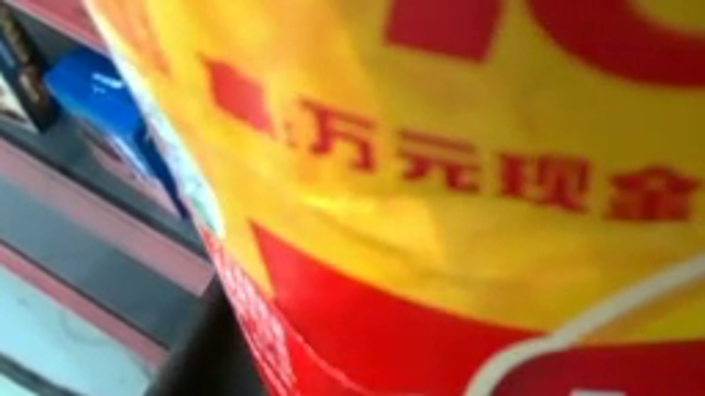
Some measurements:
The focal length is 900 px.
Q: How far is the point at column 257, row 215 from where the picture was taken, in inches? Number only.
A: 2
Q: What's the distance to the point at column 678, row 199 from the camera position, in inches? Number only.
A: 2
Q: Roughly how far is the point at column 582, row 188 from the point at column 367, row 386 in the actual scene, in inches? Number only.
A: 1
Q: Identify whichever of the point at column 108, row 215 and the point at column 367, row 386 lies farther from the camera.
A: point at column 108, row 215
